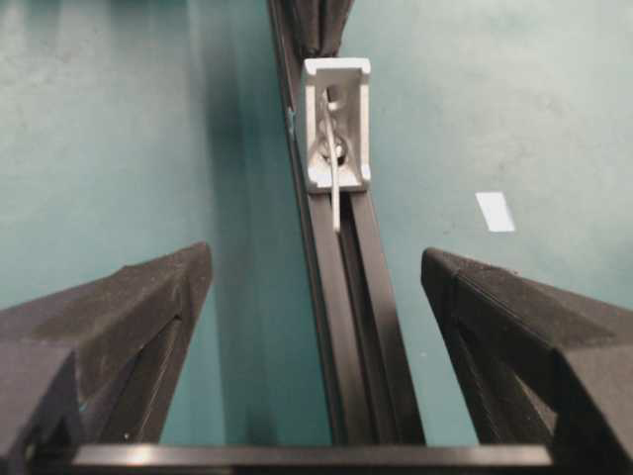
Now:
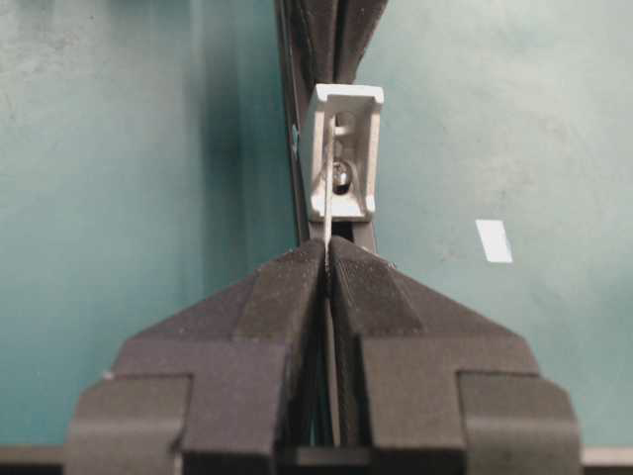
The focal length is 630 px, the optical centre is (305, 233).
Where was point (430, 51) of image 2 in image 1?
[422, 40]
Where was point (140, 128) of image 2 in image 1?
[146, 126]
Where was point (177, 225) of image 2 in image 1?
[185, 213]
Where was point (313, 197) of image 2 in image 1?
[309, 169]
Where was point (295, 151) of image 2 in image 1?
[292, 133]
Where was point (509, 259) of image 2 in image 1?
[511, 228]
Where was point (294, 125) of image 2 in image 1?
[289, 107]
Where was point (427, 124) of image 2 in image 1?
[423, 107]
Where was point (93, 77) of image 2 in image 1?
[99, 83]
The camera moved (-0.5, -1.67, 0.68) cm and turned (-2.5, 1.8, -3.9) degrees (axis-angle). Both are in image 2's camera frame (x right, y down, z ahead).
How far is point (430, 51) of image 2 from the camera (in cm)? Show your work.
In image 1: (422, 40)
Lens distortion: small
With the camera's turn undone = (422, 40) rotated by (2.5, -1.8, 3.9) degrees = (417, 19)
Disparity in y = 19 − 51 = -32 px
Pixels from centre = 19 − 233 = -214 px
Depth = (focal length × move down − pixels from centre × move ahead) ÷ disparity = (630 × (-1.67) − (-214) × 0.68) ÷ (-32) = (-1052.1 − (-145.52)) ÷ (-32) = -906.58 ÷ (-32) = 28.3 cm
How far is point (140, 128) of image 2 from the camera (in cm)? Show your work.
In image 1: (146, 126)
Lens distortion: small
With the camera's turn undone = (146, 126) rotated by (2.5, -1.8, 3.9) degrees = (132, 85)
Disparity in y = 85 − 128 = -43 px
Pixels from centre = 85 − 233 = -148 px
Depth = (focal length × move down − pixels from centre × move ahead) ÷ disparity = (630 × (-1.67) − (-148) × 0.68) ÷ (-43) = (-1052.1 − (-100.64)) ÷ (-43) = -951.46 ÷ (-43) = 22.1 cm
